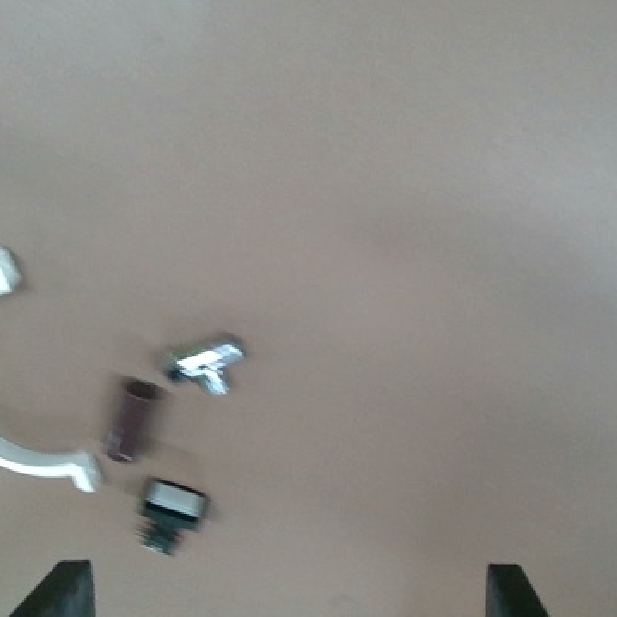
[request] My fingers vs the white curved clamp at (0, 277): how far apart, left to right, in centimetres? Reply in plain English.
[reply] Seen from the wrist camera, the white curved clamp at (0, 277) is offset from the fingertips by 22.6cm left.
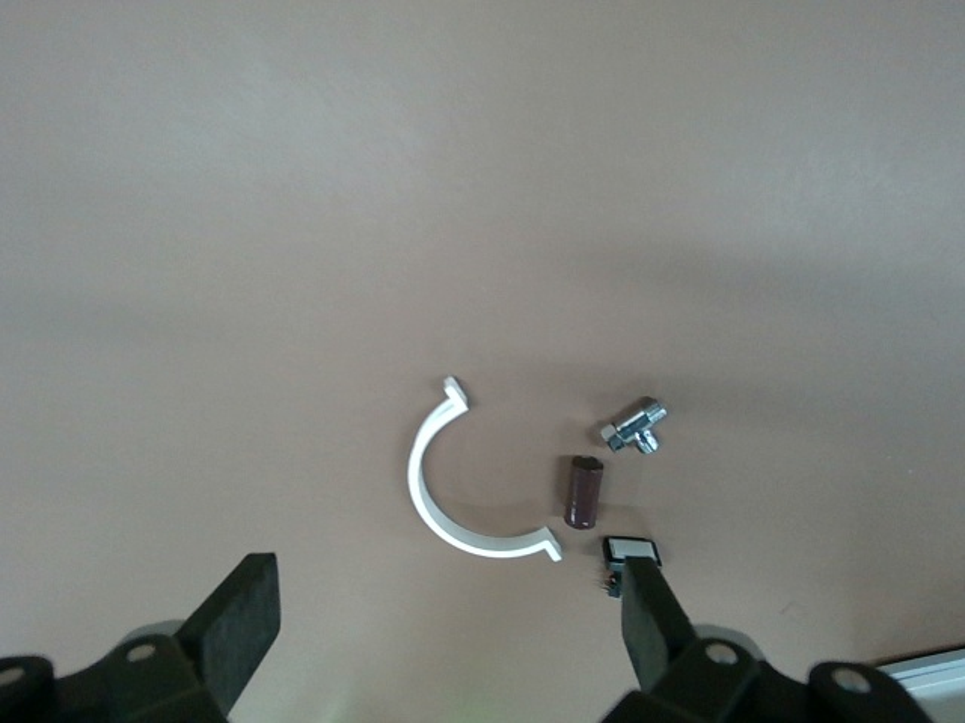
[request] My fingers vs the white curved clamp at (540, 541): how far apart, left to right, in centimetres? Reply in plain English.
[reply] Seen from the wrist camera, the white curved clamp at (540, 541) is offset from the fingertips by 5.9cm right.
